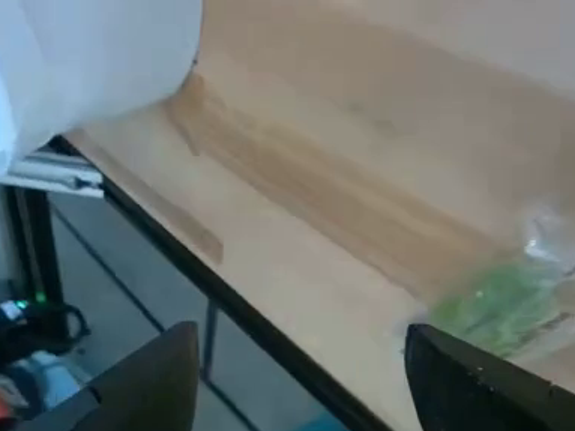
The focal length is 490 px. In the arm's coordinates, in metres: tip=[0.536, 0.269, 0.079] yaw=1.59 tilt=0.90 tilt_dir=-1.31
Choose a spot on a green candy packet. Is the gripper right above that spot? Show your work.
Green candy packet: pixel (511, 298)
Spot straight below the gripper: (483, 253)
Error right in the image ≈ 0.012 m
Error up in the image ≈ -0.009 m
Image right, in the arm's axes = (cos(yaw), sin(yaw)) = (cos(1.59), sin(1.59)) = (-0.019, 1.000)
Image up, in the arm's axes = (-sin(yaw), cos(yaw)) = (-1.000, -0.019)
Move = error right · image right + error up · image up = 0.012 · (-0.019, 1.000) + (-0.009) · (-1.000, -0.019) = (0.009, 0.012) m
New position = tip + move = (0.536, 0.269) + (0.009, 0.012) = (0.545, 0.281) m
Length of the move = √(0.009² + 0.012²) = 0.015 m
Lined up (within 0.02 m)? 0.015 < 0.02, so yes
